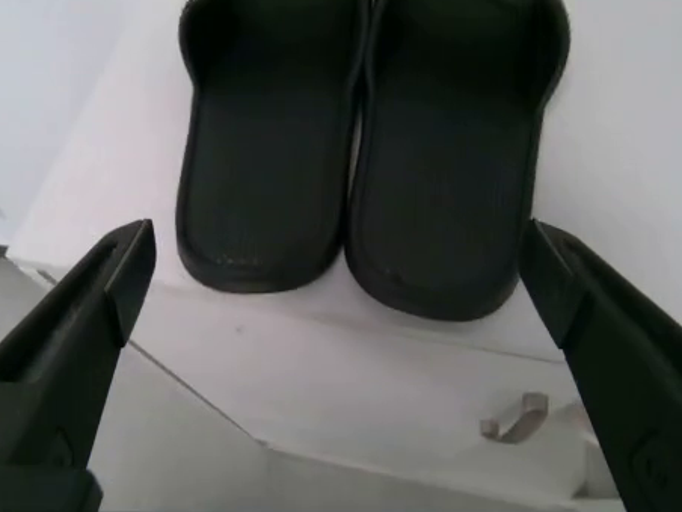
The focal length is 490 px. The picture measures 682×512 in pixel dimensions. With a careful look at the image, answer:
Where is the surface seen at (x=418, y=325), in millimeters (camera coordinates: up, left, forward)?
(-32, -35, 227)

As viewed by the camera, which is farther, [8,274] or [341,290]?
[8,274]

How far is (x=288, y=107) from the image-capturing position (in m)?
0.253

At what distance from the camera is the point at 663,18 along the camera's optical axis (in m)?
0.331

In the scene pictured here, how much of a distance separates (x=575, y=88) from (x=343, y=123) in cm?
14.2

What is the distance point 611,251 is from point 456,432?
0.260m

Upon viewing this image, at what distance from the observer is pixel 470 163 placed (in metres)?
0.238

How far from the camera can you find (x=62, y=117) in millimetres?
633

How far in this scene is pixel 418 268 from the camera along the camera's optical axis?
0.215 metres

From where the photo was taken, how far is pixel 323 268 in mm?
224

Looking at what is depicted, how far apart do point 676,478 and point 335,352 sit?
0.679ft

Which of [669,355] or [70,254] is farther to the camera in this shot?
[70,254]

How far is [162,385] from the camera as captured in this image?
3.324ft

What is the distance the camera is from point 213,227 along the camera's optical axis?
221mm

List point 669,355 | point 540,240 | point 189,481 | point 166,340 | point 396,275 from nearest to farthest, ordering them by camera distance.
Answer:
point 669,355 < point 540,240 < point 396,275 < point 166,340 < point 189,481

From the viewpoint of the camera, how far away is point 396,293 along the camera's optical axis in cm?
21.4

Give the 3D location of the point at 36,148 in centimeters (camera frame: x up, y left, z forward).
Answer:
(16.2, 45.9, 70.6)

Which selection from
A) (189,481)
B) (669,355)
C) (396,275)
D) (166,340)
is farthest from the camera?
(189,481)

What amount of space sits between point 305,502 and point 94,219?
860 millimetres

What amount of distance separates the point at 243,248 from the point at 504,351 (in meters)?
0.127

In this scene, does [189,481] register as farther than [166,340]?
Yes

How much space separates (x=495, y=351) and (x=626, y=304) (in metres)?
0.135

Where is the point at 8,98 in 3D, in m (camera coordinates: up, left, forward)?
(0.209, 0.442, 0.619)
